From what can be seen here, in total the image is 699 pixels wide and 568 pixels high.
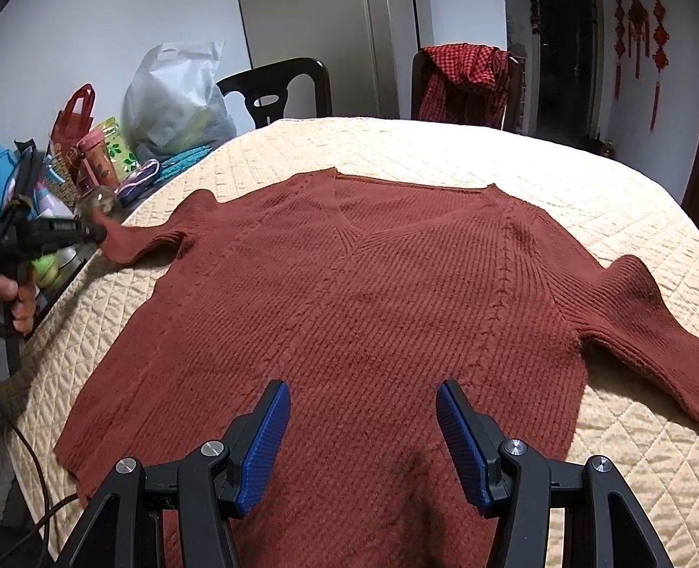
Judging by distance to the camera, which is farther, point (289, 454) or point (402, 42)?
point (402, 42)

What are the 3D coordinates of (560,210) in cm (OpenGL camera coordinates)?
(22.6, 8.4, -27.5)

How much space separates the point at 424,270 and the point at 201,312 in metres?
0.167

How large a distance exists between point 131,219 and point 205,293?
0.326 m

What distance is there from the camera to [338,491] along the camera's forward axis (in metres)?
0.117

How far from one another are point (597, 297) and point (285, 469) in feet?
0.699

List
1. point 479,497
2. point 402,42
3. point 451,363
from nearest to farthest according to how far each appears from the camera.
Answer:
point 479,497 → point 451,363 → point 402,42

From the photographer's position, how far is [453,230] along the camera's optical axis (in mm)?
247

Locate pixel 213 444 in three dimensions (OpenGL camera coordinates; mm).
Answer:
(-40, -45, -75)

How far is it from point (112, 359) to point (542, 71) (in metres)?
3.878

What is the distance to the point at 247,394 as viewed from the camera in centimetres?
15.9

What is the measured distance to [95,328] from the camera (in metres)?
0.236

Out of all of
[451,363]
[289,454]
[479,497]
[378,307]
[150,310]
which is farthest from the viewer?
[150,310]

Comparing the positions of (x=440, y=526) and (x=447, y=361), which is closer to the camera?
(x=440, y=526)

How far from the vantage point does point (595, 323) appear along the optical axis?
0.468 feet

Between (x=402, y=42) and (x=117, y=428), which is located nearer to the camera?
(x=117, y=428)

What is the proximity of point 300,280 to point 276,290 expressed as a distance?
0.061 feet

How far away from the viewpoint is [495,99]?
2.596 ft

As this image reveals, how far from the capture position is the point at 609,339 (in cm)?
13.0

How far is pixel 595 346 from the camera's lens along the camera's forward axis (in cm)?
13.9

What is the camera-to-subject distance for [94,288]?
0.293 metres

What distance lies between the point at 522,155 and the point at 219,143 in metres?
0.730

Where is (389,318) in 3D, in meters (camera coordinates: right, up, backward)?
(0.025, -0.021, -0.188)
